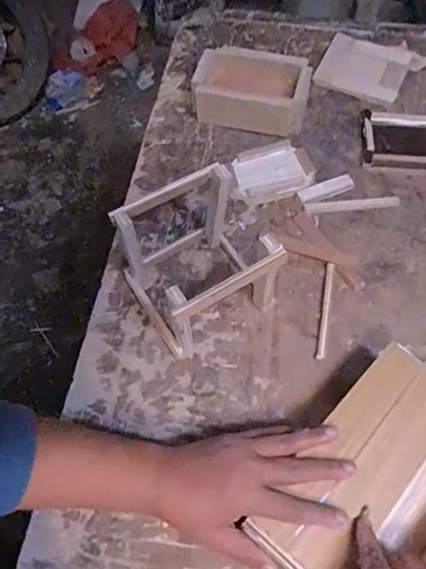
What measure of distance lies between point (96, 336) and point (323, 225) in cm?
29.6

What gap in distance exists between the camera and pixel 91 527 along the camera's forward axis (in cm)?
44.3

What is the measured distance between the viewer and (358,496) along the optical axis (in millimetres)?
401

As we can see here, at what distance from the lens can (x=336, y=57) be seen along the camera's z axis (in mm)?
714

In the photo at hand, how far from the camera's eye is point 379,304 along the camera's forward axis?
1.760 ft

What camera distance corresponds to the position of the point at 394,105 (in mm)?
670

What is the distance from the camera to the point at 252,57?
0.647 m

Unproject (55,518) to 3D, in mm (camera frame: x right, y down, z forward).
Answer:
(-146, 217, 447)

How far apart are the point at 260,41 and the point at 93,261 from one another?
1.495ft

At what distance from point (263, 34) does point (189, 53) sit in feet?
0.403

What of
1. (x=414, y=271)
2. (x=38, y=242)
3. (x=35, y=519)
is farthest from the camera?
(x=414, y=271)

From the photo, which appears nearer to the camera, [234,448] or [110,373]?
[234,448]

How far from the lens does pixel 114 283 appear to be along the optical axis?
0.559m

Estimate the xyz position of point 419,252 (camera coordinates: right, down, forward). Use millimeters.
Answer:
(243, -38, 569)

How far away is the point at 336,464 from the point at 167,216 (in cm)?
34.6

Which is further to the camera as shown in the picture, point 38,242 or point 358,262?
point 358,262

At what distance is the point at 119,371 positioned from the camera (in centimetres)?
51.0

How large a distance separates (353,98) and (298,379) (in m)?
0.416

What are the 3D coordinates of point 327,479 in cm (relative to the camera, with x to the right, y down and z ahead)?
(9.4, 16.1, 39.9)

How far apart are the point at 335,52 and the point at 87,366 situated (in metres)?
0.571

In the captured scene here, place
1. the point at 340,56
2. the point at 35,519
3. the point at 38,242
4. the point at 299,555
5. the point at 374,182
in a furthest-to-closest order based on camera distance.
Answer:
the point at 340,56 → the point at 374,182 → the point at 38,242 → the point at 35,519 → the point at 299,555

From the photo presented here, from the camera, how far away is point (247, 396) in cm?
49.5

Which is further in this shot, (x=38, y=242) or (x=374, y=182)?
(x=374, y=182)
